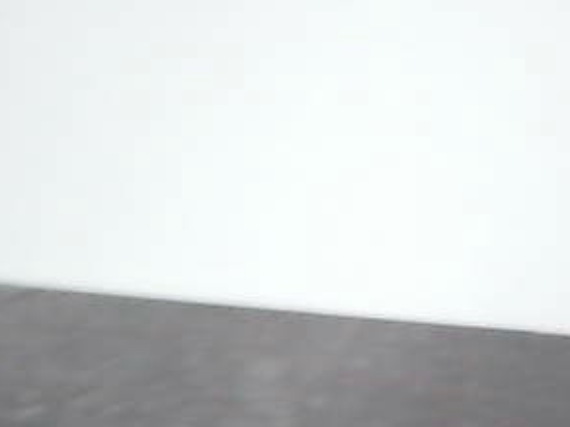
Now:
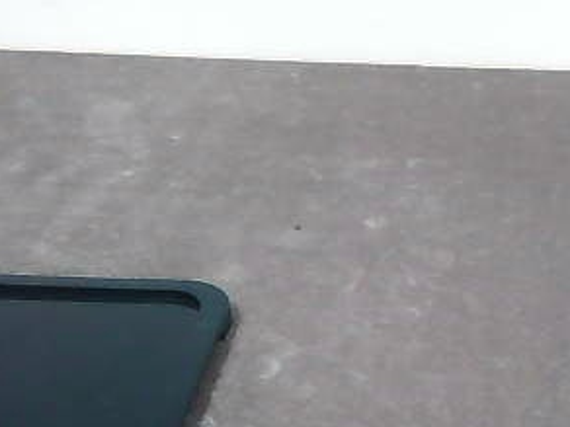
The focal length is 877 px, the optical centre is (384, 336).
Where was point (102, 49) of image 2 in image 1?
[257, 305]
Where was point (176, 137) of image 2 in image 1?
[315, 405]
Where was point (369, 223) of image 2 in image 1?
out of view
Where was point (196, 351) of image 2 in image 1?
out of view
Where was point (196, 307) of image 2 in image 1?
out of view
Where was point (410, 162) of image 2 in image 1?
out of view
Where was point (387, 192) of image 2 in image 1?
out of view
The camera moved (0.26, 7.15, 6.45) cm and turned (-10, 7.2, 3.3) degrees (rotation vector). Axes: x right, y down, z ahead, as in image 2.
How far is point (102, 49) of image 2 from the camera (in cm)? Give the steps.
Match in image 1: (257, 305)
Lens distortion: small
Without the rotation = (257, 305) rotated by (10, -7.2, -3.3) degrees = (131, 157)
Parallax in y = 157 - 49 = 108 px
Pixels from centre = 157 - 336 = -179 px
Depth = (focal length × move down - pixels from centre × move ahead) / parallax = (877 × 7.15 - (-179) × 6.45) / 108 = (6270.55 - (-1154.55)) / 108 = 7425.1 / 108 = 68.8 cm
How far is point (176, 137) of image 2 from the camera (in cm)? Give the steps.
Match in image 1: (315, 405)
Lens distortion: small
Without the rotation = (315, 405) rotated by (10, -7.2, -3.3) degrees = (202, 258)
Parallax in y = 258 - 137 = 121 px
Pixels from centre = 258 - 336 = -78 px
Depth = (focal length × move down - pixels from centre × move ahead) / parallax = (877 × 7.15 - (-78) × 6.45) / 121 = (6270.55 - (-503.1)) / 121 = 6773.65 / 121 = 56.0 cm
